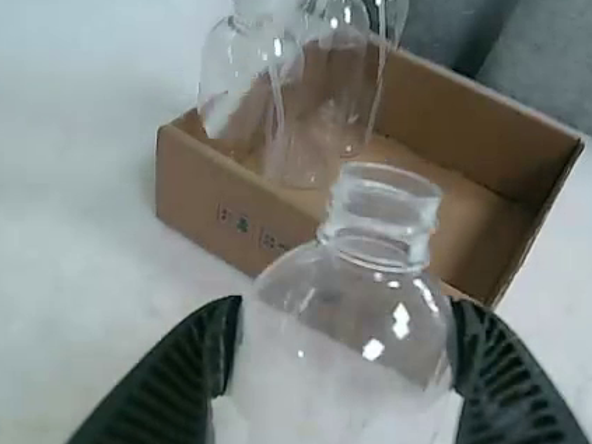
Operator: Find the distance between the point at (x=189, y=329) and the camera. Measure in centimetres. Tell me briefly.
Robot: The z-distance from the camera to the point at (x=189, y=329) is 12.0 centimetres.
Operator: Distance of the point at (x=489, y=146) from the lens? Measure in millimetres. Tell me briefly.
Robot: The point at (x=489, y=146) sits 351 millimetres from the camera.
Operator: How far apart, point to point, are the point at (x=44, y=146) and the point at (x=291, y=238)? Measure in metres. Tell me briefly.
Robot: distance from the point at (x=44, y=146) to the point at (x=291, y=238) is roughly 0.180 metres
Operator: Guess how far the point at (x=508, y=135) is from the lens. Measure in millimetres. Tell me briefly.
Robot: The point at (x=508, y=135) has a depth from the camera of 340 millimetres.
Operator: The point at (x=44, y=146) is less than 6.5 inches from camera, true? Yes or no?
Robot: No.
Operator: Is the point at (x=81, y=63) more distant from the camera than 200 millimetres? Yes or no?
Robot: Yes.
